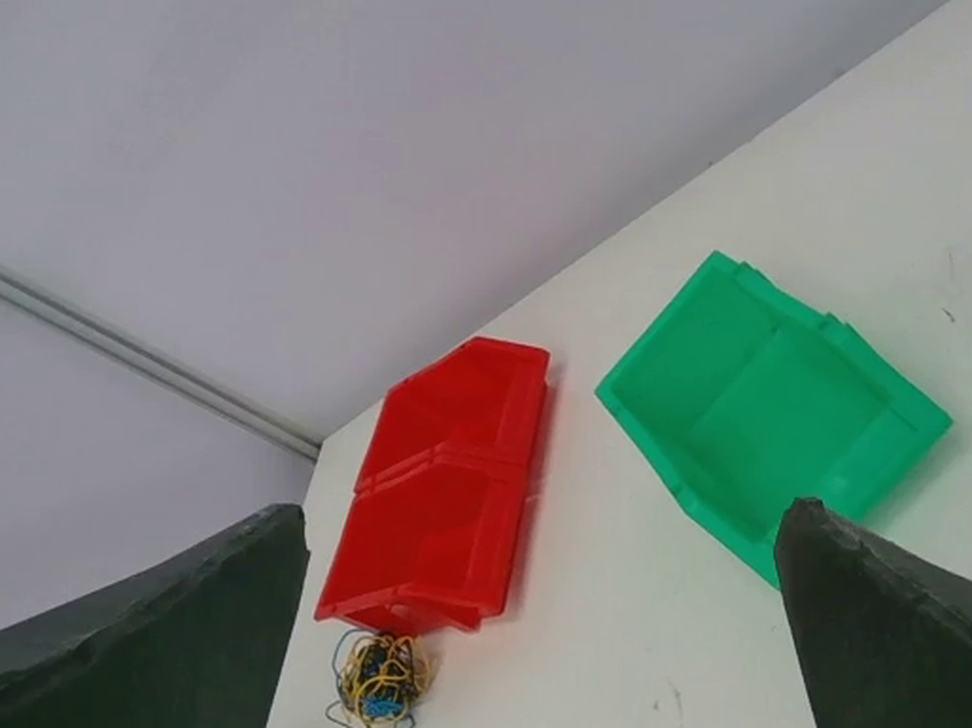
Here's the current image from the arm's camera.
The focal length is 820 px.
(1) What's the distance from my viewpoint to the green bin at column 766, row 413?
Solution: about 51.8cm
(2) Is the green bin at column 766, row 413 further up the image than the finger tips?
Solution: yes
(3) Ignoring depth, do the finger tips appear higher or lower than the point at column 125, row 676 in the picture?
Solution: higher
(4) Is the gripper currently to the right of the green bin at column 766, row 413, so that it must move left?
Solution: no
